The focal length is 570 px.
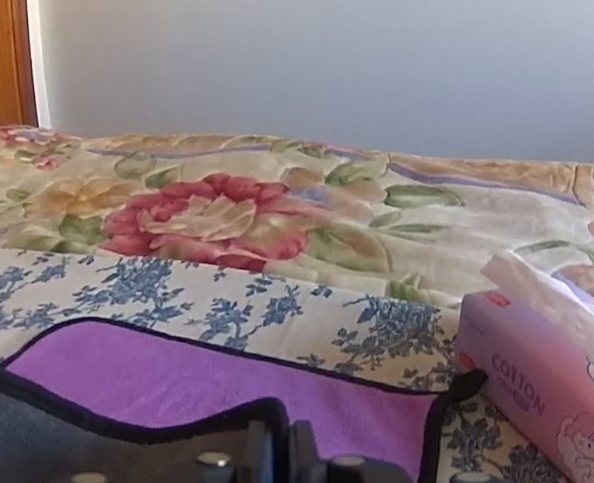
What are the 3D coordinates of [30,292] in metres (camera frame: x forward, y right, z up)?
(0.452, -0.227, -0.040)

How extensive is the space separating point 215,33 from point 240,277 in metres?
1.318

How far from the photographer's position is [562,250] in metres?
0.562

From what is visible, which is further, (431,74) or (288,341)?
(431,74)

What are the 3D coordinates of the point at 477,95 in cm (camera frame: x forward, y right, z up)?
(142.6, 47.1, 38.8)

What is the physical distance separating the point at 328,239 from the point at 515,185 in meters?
0.282

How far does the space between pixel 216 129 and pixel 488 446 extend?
5.042 ft

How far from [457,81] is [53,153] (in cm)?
102.0

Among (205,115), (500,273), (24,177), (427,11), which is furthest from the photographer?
(205,115)

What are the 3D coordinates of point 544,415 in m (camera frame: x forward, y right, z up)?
(0.269, 0.129, -0.087)

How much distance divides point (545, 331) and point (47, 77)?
6.477ft

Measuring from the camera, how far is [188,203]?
70.3 centimetres

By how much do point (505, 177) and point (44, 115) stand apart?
5.551ft

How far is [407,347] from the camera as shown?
38.3 cm

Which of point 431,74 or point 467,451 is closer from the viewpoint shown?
point 467,451

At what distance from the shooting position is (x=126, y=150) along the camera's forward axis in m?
0.904

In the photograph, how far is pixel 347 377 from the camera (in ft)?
1.113

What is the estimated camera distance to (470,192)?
701 mm

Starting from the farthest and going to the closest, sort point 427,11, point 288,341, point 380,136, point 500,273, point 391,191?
point 380,136 > point 427,11 > point 391,191 > point 288,341 > point 500,273

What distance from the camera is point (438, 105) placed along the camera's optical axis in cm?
147.2

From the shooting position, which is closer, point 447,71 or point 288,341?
point 288,341

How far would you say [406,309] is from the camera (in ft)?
1.360

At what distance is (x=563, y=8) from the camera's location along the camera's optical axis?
126.1 centimetres
